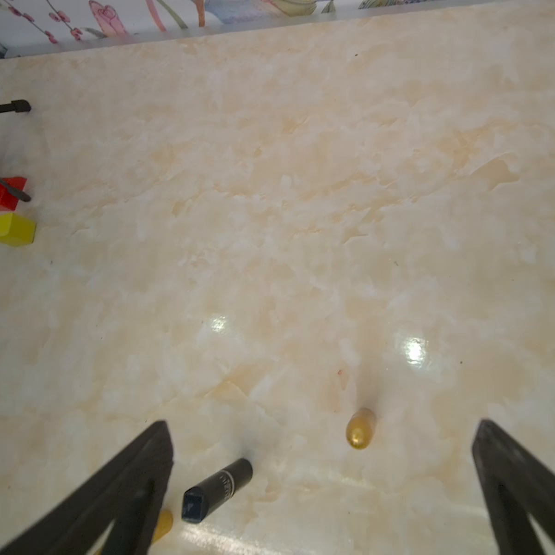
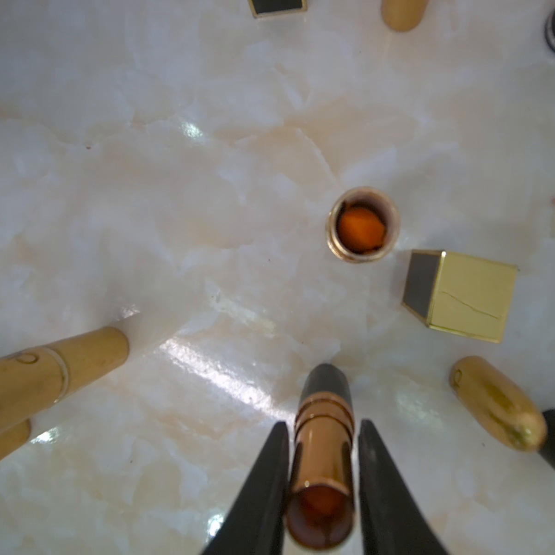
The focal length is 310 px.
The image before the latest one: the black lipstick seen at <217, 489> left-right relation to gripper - left
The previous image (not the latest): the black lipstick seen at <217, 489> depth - 22 cm
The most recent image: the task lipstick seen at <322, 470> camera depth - 7 cm
